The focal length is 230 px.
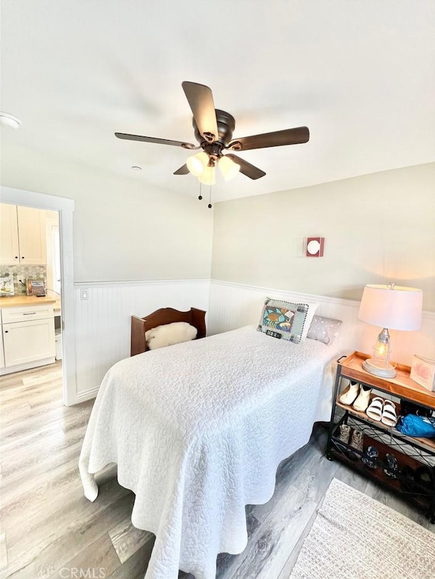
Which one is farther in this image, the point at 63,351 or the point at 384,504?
the point at 63,351

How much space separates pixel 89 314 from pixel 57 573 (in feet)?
6.15

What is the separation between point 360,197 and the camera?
224 centimetres

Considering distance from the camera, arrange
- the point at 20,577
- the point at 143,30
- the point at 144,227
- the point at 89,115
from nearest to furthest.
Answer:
the point at 143,30
the point at 20,577
the point at 89,115
the point at 144,227

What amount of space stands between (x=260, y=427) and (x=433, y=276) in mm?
1873

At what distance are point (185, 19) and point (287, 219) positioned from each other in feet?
7.12

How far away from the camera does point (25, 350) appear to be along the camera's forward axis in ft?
9.92

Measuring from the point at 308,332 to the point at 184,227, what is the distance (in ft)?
7.09

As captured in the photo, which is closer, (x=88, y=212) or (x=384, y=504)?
(x=384, y=504)

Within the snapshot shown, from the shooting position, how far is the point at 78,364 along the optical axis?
2.45 m

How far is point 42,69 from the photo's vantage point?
1.14 m

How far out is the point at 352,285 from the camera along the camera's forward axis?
2.34m

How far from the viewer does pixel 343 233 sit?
237 cm

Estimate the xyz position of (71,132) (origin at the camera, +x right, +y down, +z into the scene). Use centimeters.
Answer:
(-109, -117, 172)

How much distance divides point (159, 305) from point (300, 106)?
8.48 ft

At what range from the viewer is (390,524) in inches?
56.8

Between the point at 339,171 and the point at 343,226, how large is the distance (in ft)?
1.73

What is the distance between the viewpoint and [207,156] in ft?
4.71

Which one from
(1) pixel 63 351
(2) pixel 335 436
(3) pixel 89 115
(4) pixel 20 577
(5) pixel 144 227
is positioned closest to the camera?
(4) pixel 20 577

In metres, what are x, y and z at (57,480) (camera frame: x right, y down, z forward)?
(-1.13, 1.35, 1.62)

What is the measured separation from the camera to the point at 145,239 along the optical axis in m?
2.91

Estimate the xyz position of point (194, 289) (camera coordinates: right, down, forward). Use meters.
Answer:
(-0.37, 0.00, 3.61)
